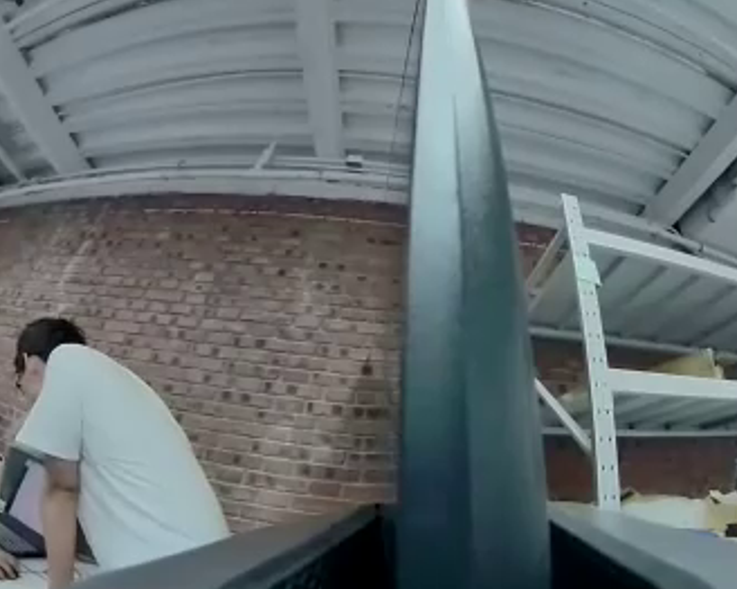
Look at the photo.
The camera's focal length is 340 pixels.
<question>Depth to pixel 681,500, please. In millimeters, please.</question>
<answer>589 mm.</answer>
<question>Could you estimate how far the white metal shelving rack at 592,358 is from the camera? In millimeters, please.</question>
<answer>631 mm.</answer>
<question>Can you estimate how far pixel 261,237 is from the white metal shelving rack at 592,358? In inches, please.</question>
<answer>62.1 in.</answer>
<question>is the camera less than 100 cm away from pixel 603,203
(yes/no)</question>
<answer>No.</answer>
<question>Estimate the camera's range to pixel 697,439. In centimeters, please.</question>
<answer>100.3 cm.</answer>
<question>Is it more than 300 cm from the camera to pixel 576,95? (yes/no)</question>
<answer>No.</answer>
